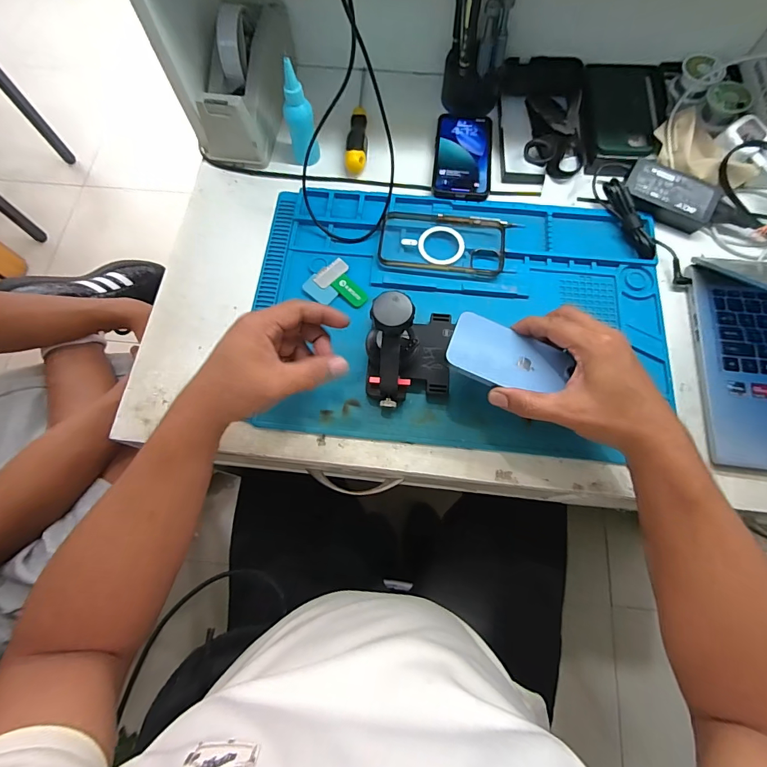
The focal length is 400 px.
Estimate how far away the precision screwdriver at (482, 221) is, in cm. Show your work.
Opposite edges: (436, 218), (518, 225)
Real span across the view: about 10.4 cm
Span in the image = sqrt((518 - 436)^2 + (225 - 218)^2) = 82 px
Distance = focal length * real span / span in the image = 400 * 10.4 / 82 = 50.7 cm
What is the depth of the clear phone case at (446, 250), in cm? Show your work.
Opposite edges: (378, 237), (505, 251)
Real span across the view: about 15.9 cm
Span in the image = sqrt((505 - 378)^2 + (251 - 237)^2) = 128 px
Distance = focal length * real span / span in the image = 400 * 15.9 / 128 = 49.7 cm
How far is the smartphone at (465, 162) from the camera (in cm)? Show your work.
Opposite edges: (462, 117), (463, 200)
Real span across the view: about 11.1 cm
Span in the image = sqrt((463 - 462)^2 + (200 - 117)^2) = 83 px
Distance = focal length * real span / span in the image = 400 * 11.1 / 83 = 53.5 cm
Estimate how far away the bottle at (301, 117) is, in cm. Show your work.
Opposite edges: (287, 56), (309, 165)
Real span across the view: about 14.1 cm
Span in the image = sqrt((309 - 287)^2 + (165 - 56)^2) = 111 px
Distance = focal length * real span / span in the image = 400 * 14.1 / 111 = 50.8 cm
